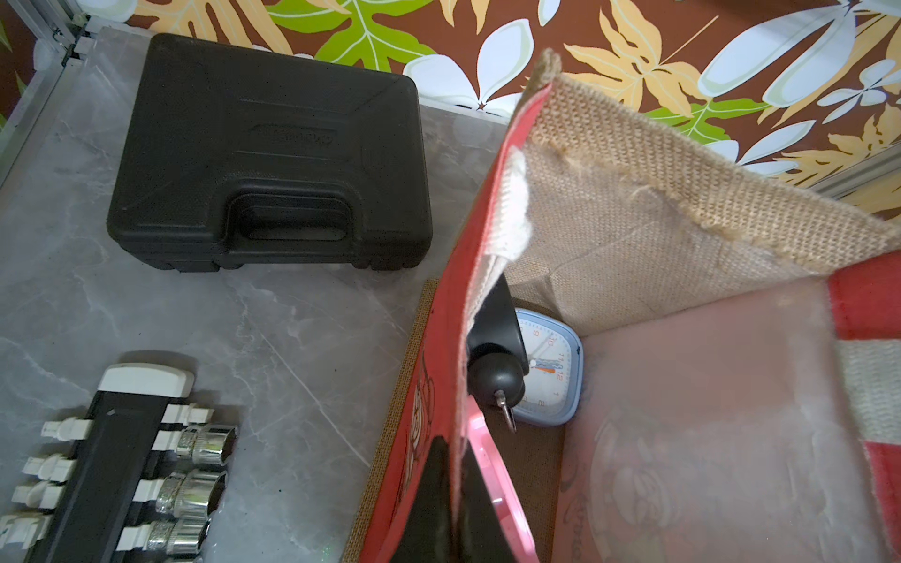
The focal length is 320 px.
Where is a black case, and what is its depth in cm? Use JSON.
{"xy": [273, 167], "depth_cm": 25.5}
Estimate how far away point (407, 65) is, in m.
0.406
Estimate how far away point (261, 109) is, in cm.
27.0
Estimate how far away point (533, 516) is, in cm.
27.7
